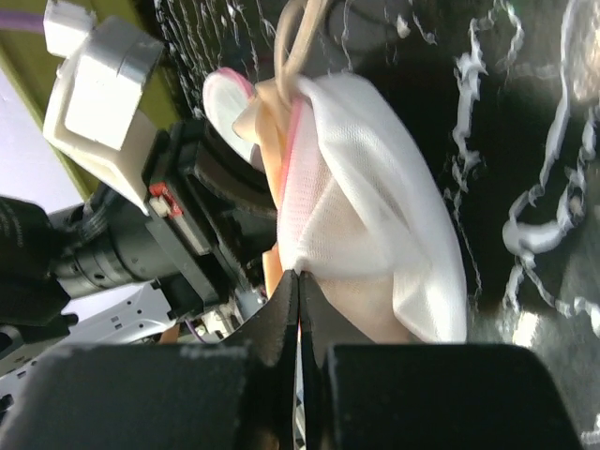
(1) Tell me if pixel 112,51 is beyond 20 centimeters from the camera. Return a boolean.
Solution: false
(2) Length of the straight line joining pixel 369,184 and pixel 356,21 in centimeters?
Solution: roughly 8.9 centimeters
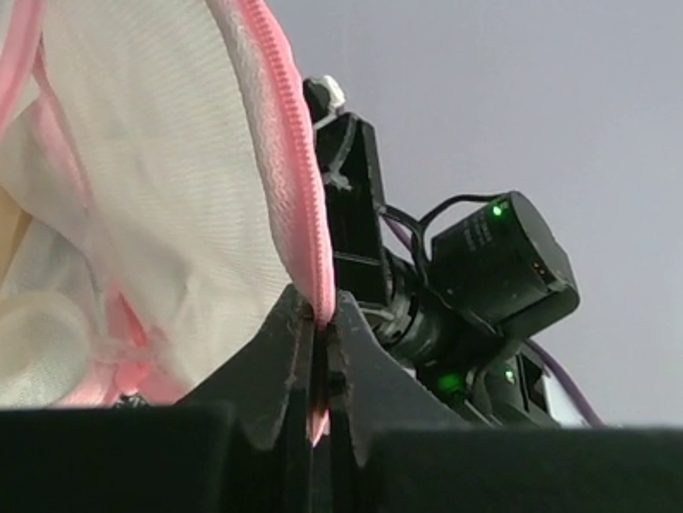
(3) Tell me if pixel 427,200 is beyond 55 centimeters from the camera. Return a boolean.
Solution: true
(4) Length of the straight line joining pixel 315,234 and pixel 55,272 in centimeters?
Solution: roughly 16.3 centimeters
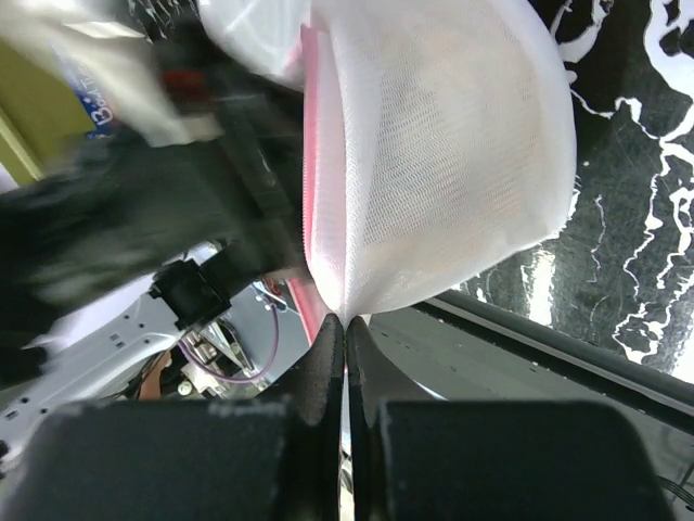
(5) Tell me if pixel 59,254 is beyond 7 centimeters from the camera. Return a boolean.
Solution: true
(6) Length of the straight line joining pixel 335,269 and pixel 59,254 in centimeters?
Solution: roughly 11.9 centimeters
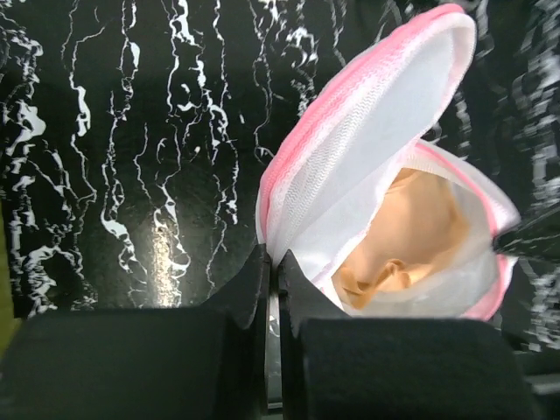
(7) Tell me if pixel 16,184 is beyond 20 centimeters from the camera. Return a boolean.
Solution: true
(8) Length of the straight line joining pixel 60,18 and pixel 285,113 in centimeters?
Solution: roughly 25.7 centimeters
